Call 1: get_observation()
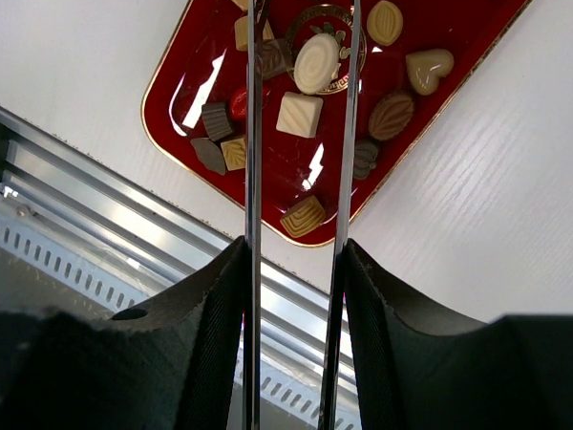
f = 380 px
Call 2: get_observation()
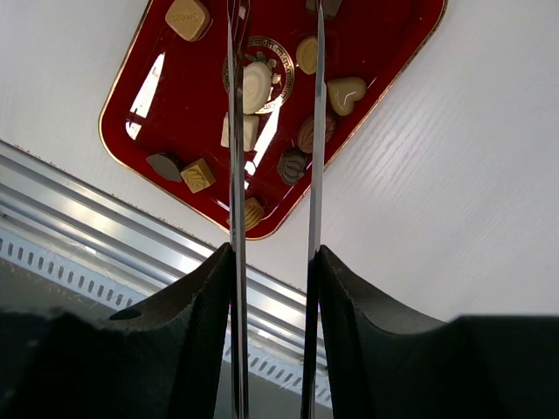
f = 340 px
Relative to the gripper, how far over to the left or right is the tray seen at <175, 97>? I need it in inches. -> 3.2 to the left
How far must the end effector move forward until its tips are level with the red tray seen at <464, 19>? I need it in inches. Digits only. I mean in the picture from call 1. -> 5.7
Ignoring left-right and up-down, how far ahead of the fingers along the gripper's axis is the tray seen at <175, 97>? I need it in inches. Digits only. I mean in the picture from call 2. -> 6.2
